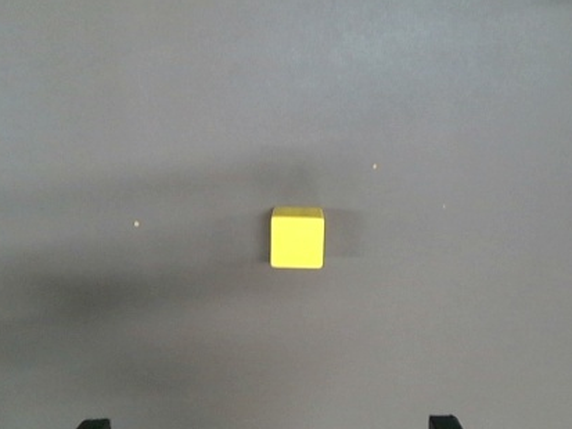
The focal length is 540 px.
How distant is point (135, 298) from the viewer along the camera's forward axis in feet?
1.88

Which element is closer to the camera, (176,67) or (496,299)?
(176,67)

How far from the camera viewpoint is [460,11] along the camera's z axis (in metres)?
0.50

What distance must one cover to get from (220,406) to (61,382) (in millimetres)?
180

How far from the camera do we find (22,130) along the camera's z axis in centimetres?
53.7

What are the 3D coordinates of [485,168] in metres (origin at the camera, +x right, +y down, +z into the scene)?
(0.199, -0.046, 0.528)

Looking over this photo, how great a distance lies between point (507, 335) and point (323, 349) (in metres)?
0.20

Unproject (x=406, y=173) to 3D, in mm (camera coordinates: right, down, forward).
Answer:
(121, -41, 533)

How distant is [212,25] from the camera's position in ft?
1.67

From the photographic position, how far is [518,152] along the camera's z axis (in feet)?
1.72

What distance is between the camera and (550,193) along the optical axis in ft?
1.74

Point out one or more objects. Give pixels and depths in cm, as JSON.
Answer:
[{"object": "yellow block", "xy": [297, 238], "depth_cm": 50.8}]

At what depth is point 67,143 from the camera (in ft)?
1.77

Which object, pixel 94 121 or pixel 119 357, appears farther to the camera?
pixel 119 357

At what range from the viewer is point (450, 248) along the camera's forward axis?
0.55 metres

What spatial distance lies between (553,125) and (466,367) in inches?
10.70

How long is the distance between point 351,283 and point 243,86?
22.7 centimetres

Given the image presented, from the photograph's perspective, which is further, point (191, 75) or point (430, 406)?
point (430, 406)
